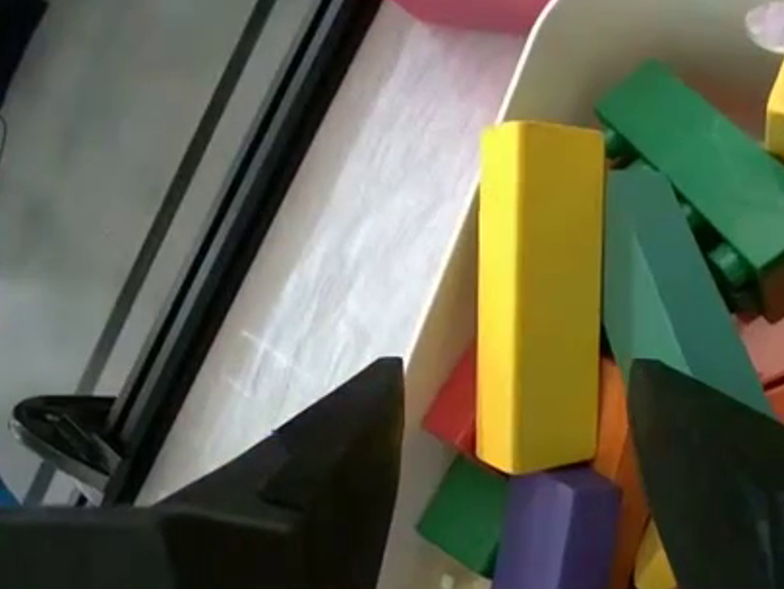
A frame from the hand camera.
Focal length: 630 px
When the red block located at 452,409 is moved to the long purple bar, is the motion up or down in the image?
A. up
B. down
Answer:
B
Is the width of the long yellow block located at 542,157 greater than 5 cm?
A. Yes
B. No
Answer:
B
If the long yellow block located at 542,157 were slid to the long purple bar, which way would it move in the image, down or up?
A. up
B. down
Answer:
B
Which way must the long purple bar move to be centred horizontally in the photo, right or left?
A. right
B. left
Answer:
B
